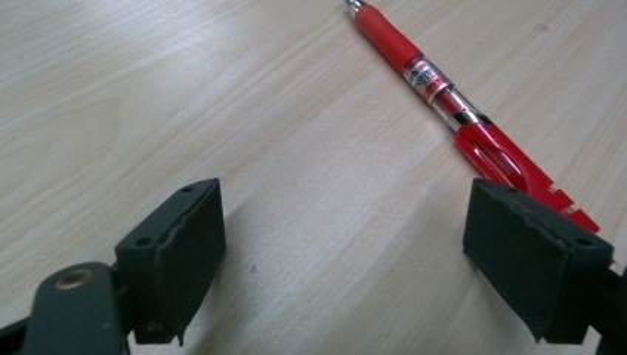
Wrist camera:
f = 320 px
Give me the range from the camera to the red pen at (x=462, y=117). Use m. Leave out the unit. 0.117
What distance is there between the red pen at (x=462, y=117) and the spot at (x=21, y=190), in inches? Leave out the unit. 6.2
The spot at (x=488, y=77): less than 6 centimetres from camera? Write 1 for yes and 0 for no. 0
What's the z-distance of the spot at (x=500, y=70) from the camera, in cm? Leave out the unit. 14.1
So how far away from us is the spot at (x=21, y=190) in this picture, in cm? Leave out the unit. 11.0
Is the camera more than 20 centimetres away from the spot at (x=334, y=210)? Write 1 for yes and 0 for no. 0
